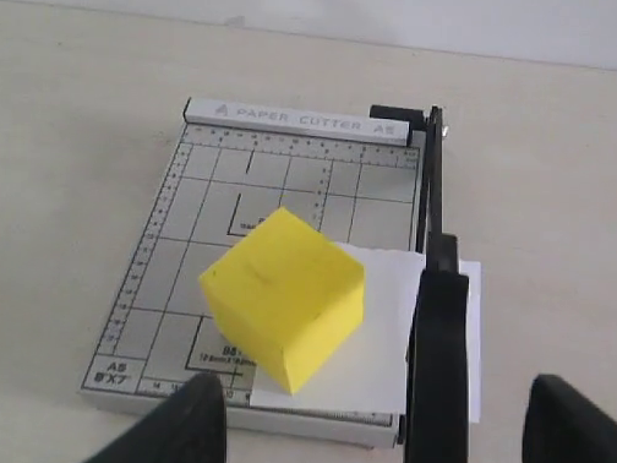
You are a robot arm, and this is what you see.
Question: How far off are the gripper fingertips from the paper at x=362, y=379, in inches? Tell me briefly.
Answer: The paper at x=362, y=379 is 8.8 inches away.

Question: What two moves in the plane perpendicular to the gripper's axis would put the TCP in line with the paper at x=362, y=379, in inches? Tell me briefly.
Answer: Move the gripper 0.2 inches left and 4.3 inches down.

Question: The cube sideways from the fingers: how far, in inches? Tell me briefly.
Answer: 1.8 inches left, approximately.

